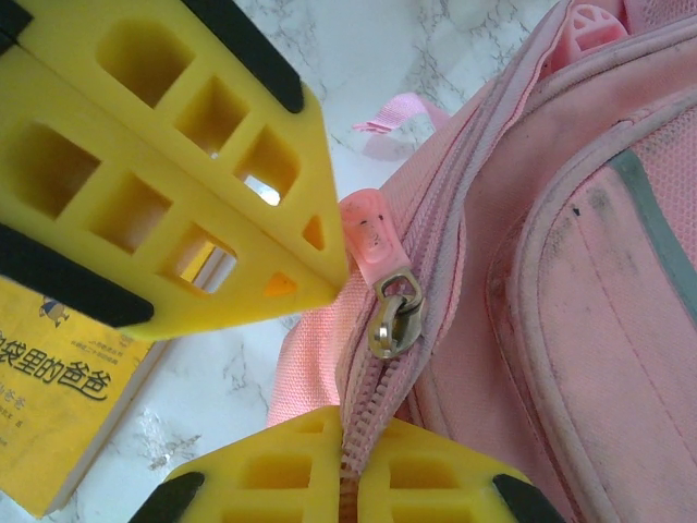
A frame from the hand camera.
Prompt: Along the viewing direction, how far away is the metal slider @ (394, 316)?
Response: 83 mm

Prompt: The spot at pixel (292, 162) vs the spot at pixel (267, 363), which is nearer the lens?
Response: the spot at pixel (292, 162)

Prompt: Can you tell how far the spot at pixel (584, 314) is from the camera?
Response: 139 mm

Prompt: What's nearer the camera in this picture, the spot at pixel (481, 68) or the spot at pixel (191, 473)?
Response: the spot at pixel (191, 473)

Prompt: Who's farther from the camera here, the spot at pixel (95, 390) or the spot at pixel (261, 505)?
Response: the spot at pixel (95, 390)

